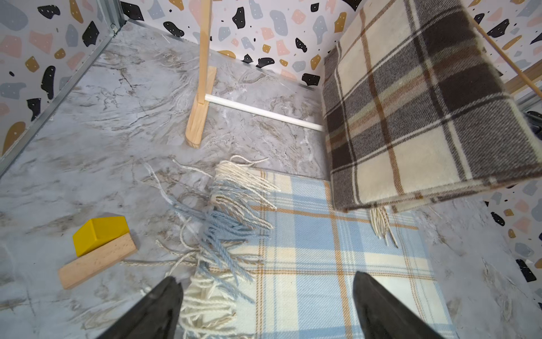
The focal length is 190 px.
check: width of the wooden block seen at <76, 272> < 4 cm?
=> yes
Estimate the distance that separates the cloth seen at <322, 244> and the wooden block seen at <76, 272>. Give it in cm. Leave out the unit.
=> 34.0
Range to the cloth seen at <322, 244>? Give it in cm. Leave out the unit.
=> 33.8
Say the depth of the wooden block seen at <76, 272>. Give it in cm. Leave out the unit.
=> 21.7
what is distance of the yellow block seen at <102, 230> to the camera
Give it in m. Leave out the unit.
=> 0.237
